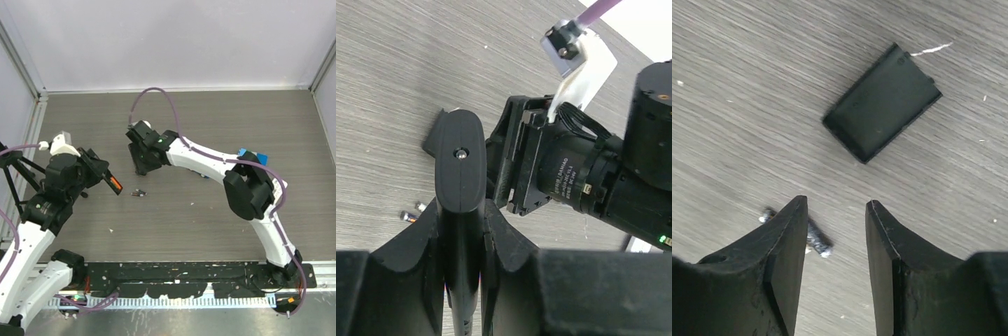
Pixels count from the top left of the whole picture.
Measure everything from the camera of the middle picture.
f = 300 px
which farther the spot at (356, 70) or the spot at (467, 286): The spot at (356, 70).
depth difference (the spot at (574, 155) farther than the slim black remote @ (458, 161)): 14.1 centimeters.
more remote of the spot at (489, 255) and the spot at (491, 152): The spot at (491, 152).
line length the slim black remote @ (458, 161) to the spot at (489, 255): 3.0 centimeters.
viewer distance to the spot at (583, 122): 23.3 centimeters.
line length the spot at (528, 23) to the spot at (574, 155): 37.9 centimeters.
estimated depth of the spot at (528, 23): 52.1 centimeters.
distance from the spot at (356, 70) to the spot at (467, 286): 30.4 centimeters.
